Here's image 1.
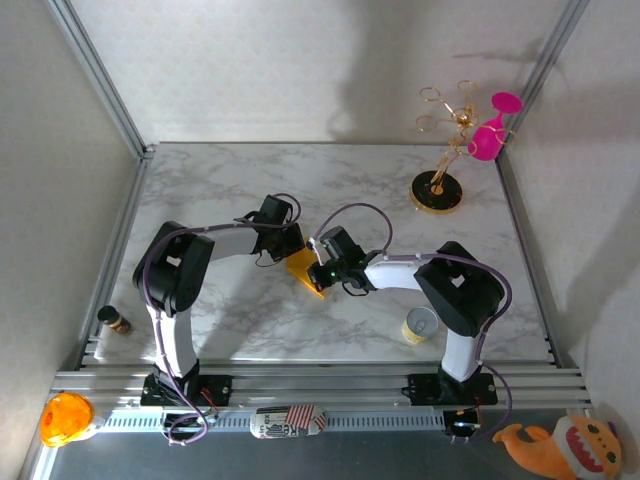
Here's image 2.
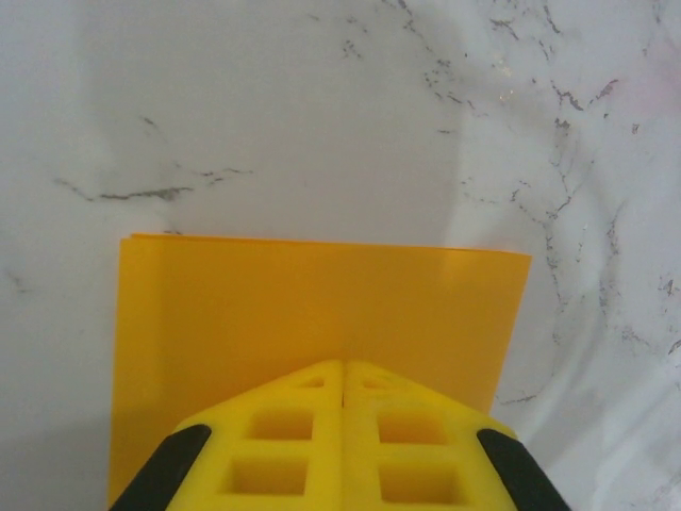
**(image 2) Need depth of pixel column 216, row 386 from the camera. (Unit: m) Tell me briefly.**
Looks like 0.078 meters.

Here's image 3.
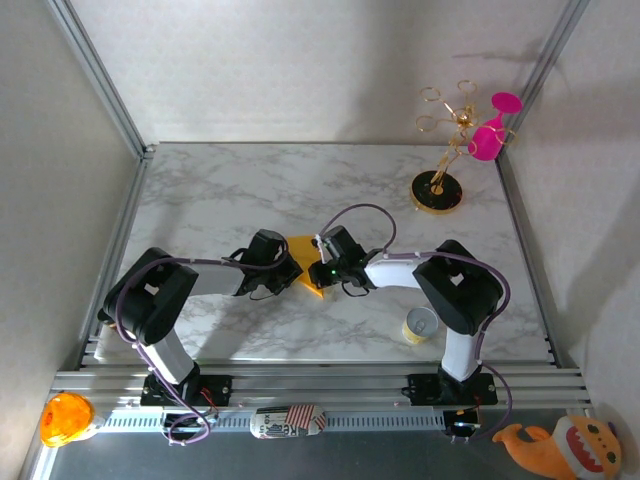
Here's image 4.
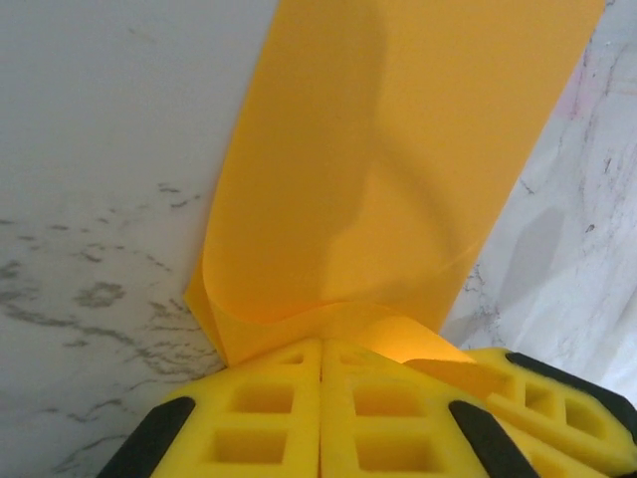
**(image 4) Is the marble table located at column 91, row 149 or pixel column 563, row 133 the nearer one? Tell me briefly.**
The marble table located at column 91, row 149 is nearer.

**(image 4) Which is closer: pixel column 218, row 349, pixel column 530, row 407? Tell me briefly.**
Pixel column 218, row 349 sits closer.

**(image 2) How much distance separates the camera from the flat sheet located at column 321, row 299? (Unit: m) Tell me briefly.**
Depth: 0.085 meters.

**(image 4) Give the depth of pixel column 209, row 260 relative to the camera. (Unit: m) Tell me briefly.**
That's 0.063 meters.

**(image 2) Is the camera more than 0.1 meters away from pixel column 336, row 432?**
No.

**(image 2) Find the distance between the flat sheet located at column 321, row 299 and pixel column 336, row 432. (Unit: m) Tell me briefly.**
It's about 0.029 meters.

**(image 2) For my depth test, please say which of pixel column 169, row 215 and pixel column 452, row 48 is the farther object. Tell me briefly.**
That would be pixel column 452, row 48.

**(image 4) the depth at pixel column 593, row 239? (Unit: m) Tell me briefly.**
It's roughly 0.244 meters from the lens.

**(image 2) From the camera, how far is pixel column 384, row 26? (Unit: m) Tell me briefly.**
Around 0.077 meters.

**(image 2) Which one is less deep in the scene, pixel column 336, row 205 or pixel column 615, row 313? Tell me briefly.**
Pixel column 336, row 205 is the nearer one.

